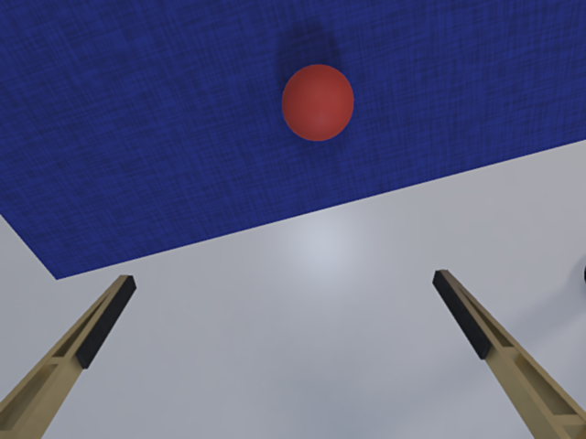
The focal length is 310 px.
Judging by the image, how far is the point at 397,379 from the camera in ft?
1.18

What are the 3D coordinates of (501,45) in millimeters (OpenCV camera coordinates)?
(130, -109, 196)

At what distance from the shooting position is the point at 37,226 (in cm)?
24.4

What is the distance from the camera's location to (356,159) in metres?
0.23

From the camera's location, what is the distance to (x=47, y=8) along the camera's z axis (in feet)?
0.58

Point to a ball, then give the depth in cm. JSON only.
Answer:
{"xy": [318, 102], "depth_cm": 16.8}

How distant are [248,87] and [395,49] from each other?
0.310 feet

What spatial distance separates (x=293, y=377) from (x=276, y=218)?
0.20m

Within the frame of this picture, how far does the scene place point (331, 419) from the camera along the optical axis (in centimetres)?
39.4

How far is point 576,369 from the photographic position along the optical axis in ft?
1.19

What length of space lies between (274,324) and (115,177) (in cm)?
19.0

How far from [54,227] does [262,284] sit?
6.75 inches

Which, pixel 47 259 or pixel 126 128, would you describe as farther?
pixel 47 259

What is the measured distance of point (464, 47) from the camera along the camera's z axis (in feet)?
0.64

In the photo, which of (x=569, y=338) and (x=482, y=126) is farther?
(x=569, y=338)

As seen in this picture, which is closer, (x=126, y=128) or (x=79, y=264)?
(x=126, y=128)

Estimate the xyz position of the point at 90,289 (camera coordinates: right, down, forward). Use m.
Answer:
(-0.179, 0.062, 0.277)

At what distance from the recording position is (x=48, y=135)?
211mm
